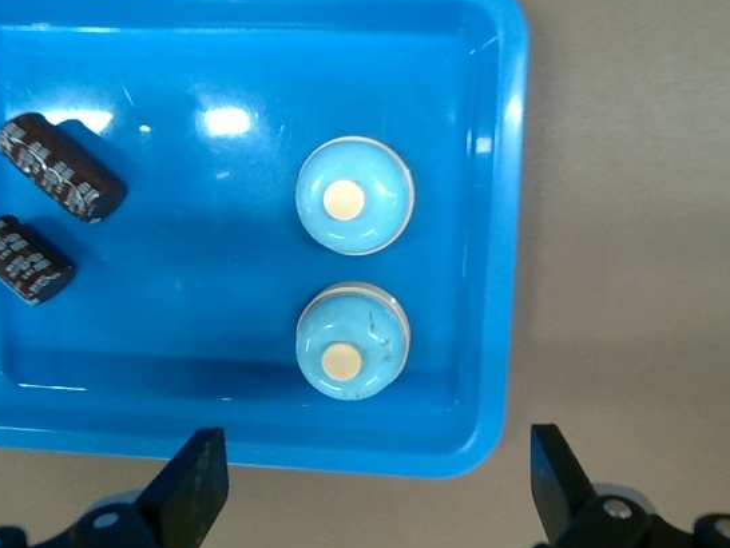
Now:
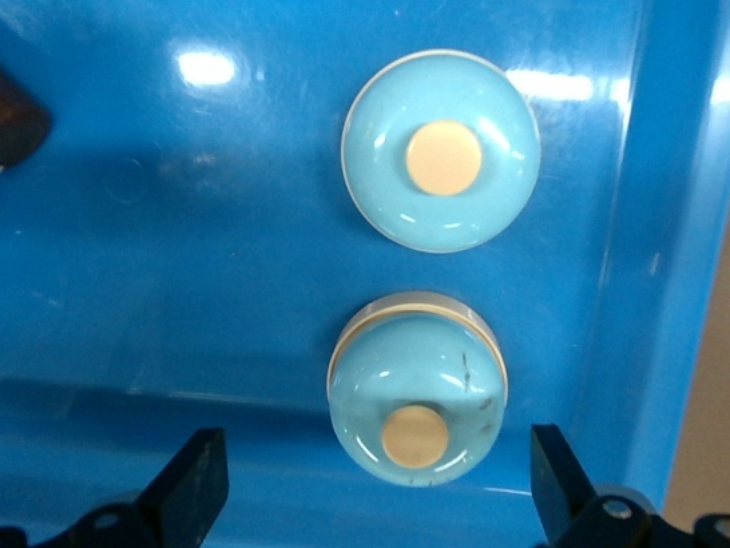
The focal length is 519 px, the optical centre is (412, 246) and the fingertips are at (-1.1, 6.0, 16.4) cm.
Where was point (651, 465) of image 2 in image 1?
[494, 384]
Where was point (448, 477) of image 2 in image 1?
[368, 392]
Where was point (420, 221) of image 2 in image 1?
[343, 236]
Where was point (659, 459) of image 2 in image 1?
[498, 380]
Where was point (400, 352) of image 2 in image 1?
[333, 314]
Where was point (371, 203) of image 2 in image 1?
[313, 229]
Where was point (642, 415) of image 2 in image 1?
[483, 349]
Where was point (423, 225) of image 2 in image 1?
[345, 238]
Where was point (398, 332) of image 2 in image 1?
[333, 304]
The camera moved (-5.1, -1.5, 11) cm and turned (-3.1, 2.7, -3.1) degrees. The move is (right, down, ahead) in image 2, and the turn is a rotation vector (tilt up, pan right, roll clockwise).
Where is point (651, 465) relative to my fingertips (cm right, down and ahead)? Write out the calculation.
Same point in image 1: (494, 384)
Lens distortion: small
With the camera's turn undone = (494, 384) rotated by (3.1, -2.7, 3.1) degrees = (462, 357)
Parallax in x = 462 - 651 = -189 px
Pixels from centre = 462 - 412 = 50 px
Depth = (focal length * move right - pixels from centre * move ahead) / parallax = (519 * (-5.1) - 50 * 11) / (-189) = (-2646.9 - 550) / (-189) = -3196.9 / (-189) = 16.9 cm
Right of the camera = (x - centre x) * depth / focal length = (651 - 412) * 16.9 / 519 = 7.8 cm
Down from the camera = (y - centre y) * depth / focal length = (465 - 246) * 16.9 / 519 = 7.1 cm
From the fingertips = (right, down, depth) - fingertips = (7.8, 7.1, 16.9) - (-1.1, 6.0, 16.4) = (8.9, 1.1, 0.5) cm
Between the fingers? no
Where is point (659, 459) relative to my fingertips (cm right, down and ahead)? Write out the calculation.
Same point in image 1: (498, 380)
Lens distortion: small
With the camera's turn undone = (498, 380) rotated by (3.1, -2.7, 3.1) degrees = (466, 353)
Parallax in x = 466 - 659 = -193 px
Pixels from centre = 466 - 412 = 54 px
Depth = (focal length * move right - pixels from centre * move ahead) / parallax = (519 * (-5.1) - 54 * 11) / (-193) = (-2646.9 - 594) / (-193) = -3240.9 / (-193) = 16.8 cm
Right of the camera = (x - centre x) * depth / focal length = (659 - 412) * 16.8 / 519 = 8.0 cm
Down from the camera = (y - centre y) * depth / focal length = (459 - 246) * 16.8 / 519 = 6.9 cm
From the fingertips = (right, down, depth) - fingertips = (8.0, 6.9, 16.8) - (-1.1, 6.0, 16.4) = (9.1, 0.9, 0.4) cm
Between the fingers? no
